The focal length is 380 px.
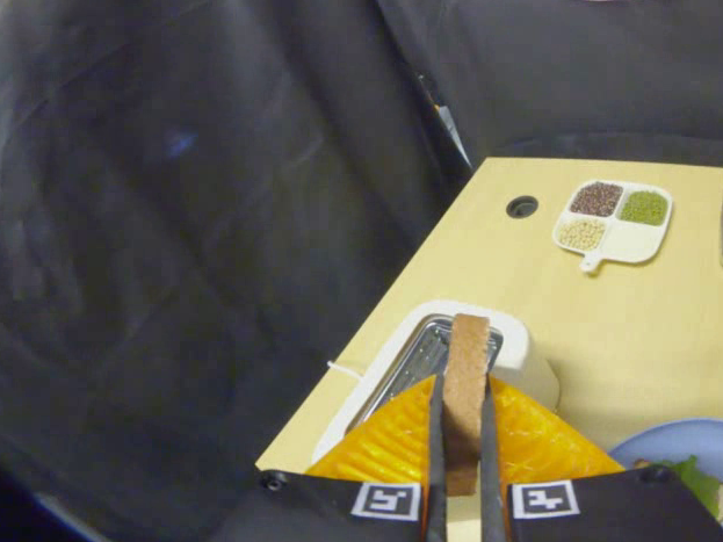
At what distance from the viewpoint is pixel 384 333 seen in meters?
0.539

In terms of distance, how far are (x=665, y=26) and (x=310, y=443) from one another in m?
0.873

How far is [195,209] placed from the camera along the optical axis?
533 mm

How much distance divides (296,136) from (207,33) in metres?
0.263

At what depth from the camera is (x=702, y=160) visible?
45.2 centimetres

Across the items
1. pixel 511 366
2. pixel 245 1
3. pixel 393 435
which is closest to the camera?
pixel 393 435

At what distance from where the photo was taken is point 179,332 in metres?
0.552

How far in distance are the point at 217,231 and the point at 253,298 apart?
0.135m

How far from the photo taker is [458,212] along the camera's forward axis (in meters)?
0.638

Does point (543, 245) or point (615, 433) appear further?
point (543, 245)

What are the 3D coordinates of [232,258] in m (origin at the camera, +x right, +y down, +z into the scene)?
(-0.206, -0.018, 0.580)

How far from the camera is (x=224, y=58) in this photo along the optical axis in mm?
484

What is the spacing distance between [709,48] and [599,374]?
57.5 centimetres

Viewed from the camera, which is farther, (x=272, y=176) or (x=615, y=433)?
(x=272, y=176)

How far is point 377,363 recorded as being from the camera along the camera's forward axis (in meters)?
0.303

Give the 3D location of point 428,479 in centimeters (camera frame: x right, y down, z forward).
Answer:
(1.2, 5.9, 8.0)

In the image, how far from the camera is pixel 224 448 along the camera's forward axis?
616 millimetres

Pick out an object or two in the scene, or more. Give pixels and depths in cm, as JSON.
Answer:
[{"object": "toaster", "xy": [508, 345], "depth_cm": 24.5}, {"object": "bread slice", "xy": [467, 383], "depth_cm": 12.7}]
